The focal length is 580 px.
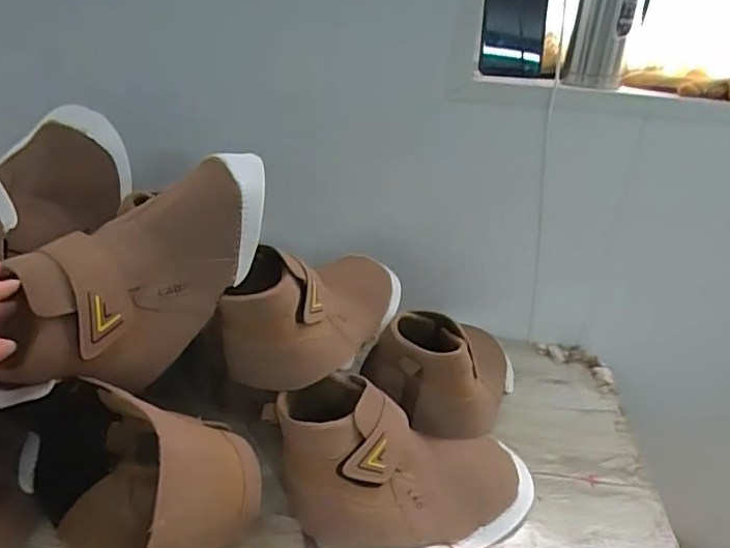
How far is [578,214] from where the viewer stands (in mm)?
856

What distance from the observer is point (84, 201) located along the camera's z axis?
2.185ft

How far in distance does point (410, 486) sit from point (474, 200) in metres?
0.470

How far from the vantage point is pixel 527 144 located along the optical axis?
0.765 metres

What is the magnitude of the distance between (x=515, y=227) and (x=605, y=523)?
17.25 inches

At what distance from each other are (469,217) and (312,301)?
0.423 meters

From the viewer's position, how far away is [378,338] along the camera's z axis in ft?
2.192

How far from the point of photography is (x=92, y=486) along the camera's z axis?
521 mm

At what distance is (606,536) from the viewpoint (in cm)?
57.8

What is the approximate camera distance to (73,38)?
2.076ft

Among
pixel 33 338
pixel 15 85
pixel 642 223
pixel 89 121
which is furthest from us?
pixel 642 223

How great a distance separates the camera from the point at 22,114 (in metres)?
0.787

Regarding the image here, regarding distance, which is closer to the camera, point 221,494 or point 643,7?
point 221,494

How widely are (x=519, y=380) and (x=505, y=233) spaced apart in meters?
0.230

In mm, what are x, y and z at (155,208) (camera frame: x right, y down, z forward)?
(-204, -63, 555)

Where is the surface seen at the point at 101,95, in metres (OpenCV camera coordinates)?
(-0.315, -0.213, 0.680)

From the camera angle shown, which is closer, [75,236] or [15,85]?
[75,236]

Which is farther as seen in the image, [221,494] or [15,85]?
[15,85]

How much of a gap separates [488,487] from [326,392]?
0.615ft

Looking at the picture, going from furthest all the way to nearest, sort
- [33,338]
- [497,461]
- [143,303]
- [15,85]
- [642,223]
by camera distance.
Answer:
[642,223]
[15,85]
[497,461]
[143,303]
[33,338]

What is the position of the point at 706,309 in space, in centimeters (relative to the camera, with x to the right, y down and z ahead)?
(52.2, 5.4, 90.4)

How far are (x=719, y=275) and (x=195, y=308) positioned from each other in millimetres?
768

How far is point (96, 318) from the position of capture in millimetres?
457
